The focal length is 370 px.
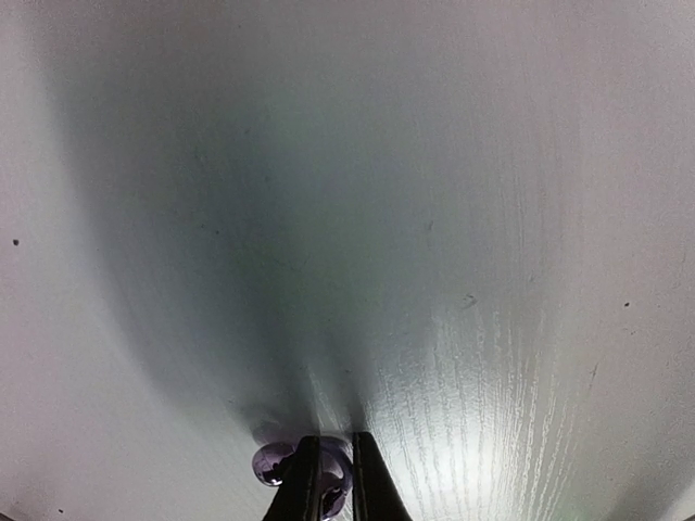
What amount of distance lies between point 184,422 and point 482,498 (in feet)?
0.36

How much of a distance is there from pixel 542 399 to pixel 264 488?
9.5 cm

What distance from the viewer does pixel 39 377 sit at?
0.315 feet

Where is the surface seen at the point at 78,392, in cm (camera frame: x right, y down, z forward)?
(-8.5, 4.3, 9.6)

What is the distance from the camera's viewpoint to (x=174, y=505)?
0.13 m

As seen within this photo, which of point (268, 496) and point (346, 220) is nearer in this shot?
point (346, 220)

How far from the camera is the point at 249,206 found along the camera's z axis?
6.4cm

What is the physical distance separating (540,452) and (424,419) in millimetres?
49

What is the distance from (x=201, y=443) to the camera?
0.332 feet

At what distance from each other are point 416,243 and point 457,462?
0.08 metres

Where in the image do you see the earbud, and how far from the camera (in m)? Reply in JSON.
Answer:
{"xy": [270, 461], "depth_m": 0.095}

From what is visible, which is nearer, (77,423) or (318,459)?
(318,459)

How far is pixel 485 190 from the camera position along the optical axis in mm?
61

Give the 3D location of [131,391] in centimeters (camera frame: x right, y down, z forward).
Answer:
(-6.0, 3.8, 9.2)

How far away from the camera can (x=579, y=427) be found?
0.304 ft

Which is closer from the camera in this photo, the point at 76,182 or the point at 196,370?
the point at 76,182

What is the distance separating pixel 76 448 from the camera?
11.7cm

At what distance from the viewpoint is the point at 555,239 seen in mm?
64
